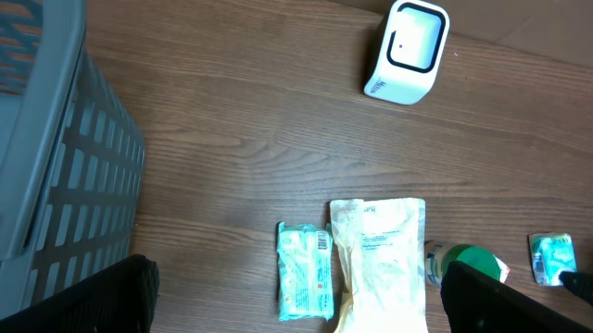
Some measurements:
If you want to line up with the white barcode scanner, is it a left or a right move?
Right.
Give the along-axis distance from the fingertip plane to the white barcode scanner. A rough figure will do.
15 in.
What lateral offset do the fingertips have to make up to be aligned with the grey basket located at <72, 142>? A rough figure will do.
Left by 5 in.
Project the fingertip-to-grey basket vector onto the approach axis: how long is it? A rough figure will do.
4 in.
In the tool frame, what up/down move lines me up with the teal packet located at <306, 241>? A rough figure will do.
Down by 8 in.
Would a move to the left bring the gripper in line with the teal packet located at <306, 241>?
No.
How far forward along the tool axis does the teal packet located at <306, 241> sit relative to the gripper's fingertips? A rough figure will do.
10 in.
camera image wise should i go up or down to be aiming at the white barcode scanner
Up.
